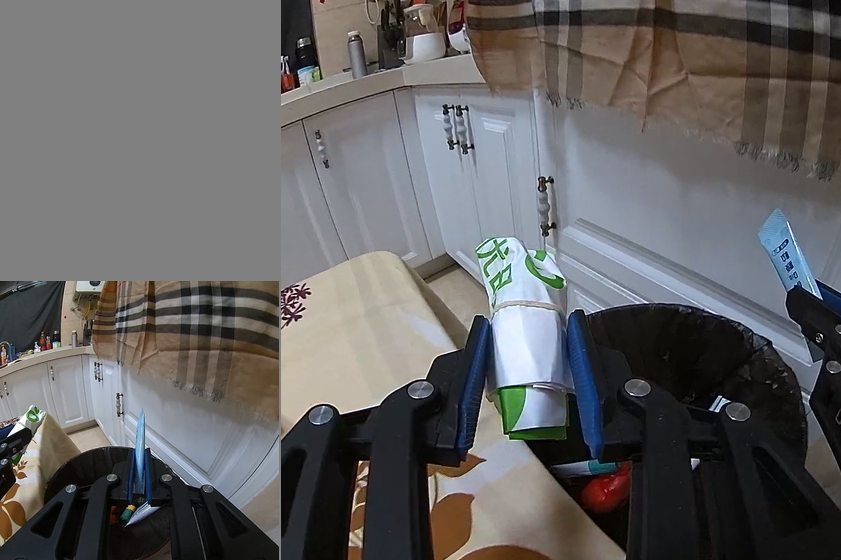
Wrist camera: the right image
Measured side to side, is the rolled white-and-green plastic bag near (524, 312) larger than 5.2 centimeters? (Y/N) N
Which is nearer to us in this shot, the red wrapper near (603, 488) or the plaid scarf near (743, 10)? The plaid scarf
Along the viewing direction, how far away is the rolled white-and-green plastic bag near (524, 312)? Round it. 12 centimeters
